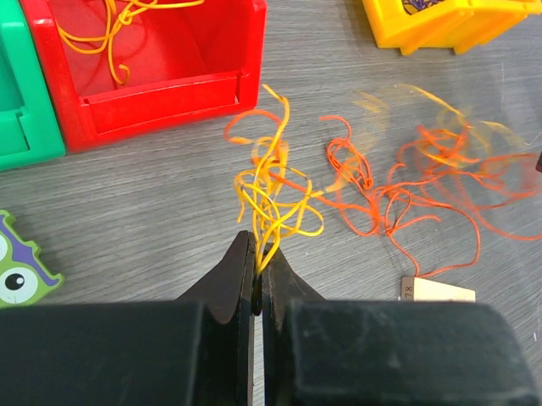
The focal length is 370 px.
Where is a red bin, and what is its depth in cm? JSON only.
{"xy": [188, 48], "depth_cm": 26.6}
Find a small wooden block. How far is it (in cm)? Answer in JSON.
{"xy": [423, 289], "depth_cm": 30.0}
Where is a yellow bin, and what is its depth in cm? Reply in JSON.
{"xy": [457, 24], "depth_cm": 33.0}
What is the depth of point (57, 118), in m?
0.181
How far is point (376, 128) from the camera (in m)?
0.335
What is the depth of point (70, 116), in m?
0.180
